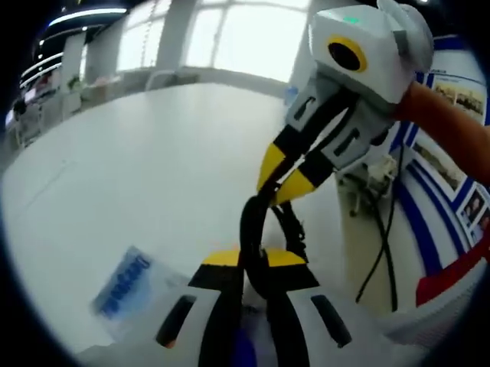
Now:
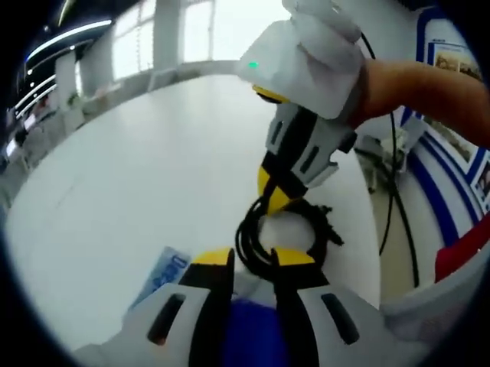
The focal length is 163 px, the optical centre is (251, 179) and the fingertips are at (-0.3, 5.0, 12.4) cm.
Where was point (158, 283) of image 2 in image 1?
[121, 279]
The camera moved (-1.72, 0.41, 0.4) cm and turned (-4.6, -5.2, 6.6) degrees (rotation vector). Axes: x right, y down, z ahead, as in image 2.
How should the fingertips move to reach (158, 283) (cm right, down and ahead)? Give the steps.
Match in image 1: (121, 279)
Lens distortion: too large to triangulate
Depth by eye ≈ 10.4 cm
Right of the camera ≈ -8.2 cm
Down from the camera ≈ 9.2 cm
From the fingertips = (right, down, depth) − fingertips = (-8.2, 9.2, 10.4) − (-0.3, 5.0, 12.4) = (-7.9, 4.2, -2.0) cm
If I closed now, would that point be between the fingertips? no
